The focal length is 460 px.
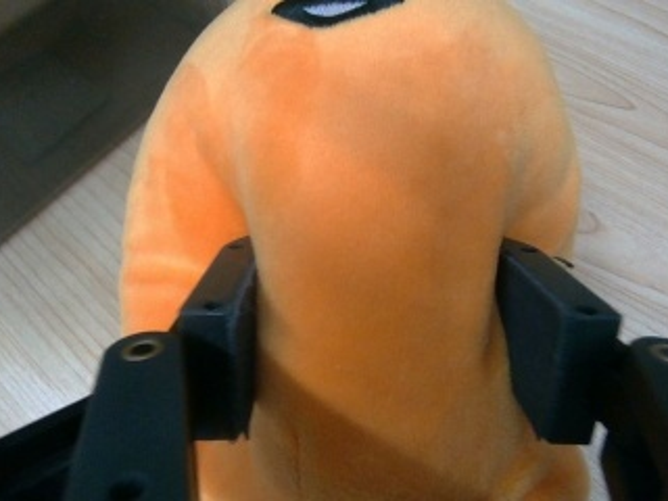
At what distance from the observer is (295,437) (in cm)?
8.7

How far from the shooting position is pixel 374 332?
0.281 feet

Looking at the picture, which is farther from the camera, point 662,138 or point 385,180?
point 662,138

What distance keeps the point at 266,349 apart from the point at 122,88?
0.659 ft

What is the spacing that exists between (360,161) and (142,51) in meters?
0.208

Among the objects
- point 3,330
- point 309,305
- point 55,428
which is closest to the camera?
point 55,428

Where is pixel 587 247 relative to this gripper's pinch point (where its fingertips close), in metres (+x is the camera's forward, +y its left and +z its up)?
(0.061, -0.089, 0.008)

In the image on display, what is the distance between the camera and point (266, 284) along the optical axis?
0.087 meters

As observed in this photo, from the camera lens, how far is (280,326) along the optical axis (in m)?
0.086

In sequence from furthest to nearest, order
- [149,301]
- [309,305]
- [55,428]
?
[149,301]
[309,305]
[55,428]

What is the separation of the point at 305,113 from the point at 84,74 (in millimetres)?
205

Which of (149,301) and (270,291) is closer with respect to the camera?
(270,291)

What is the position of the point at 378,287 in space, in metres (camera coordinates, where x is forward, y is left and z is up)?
(0.086, -0.008, -0.007)

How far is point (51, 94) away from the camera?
0.234 meters

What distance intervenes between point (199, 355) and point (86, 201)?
0.539ft

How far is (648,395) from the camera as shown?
0.060 m

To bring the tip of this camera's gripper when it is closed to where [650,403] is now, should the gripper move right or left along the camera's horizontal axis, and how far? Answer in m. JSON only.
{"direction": "right", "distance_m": 0.033}

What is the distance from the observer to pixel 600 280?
0.548ft

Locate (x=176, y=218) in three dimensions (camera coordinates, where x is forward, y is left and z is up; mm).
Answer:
(114, 40, 8)

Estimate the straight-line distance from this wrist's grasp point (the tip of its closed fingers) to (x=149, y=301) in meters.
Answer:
0.057

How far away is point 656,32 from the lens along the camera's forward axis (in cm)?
21.7

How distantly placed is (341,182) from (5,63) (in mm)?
260

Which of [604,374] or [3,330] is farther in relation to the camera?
[3,330]

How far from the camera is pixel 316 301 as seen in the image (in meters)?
0.086

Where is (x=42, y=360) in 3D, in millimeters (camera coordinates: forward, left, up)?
(172, 112, -42)

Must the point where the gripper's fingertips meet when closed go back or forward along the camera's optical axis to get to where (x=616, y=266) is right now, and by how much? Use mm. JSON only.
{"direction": "forward", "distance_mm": 56}

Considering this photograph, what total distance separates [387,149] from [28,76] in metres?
0.245
